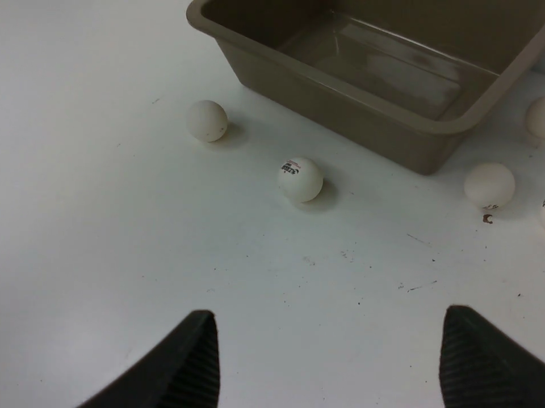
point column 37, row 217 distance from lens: 48.8 cm
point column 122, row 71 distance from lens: 60.8 cm
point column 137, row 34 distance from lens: 65.0 cm
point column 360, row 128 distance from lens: 45.9 cm
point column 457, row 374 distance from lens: 10.2 cm
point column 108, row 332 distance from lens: 40.7 cm
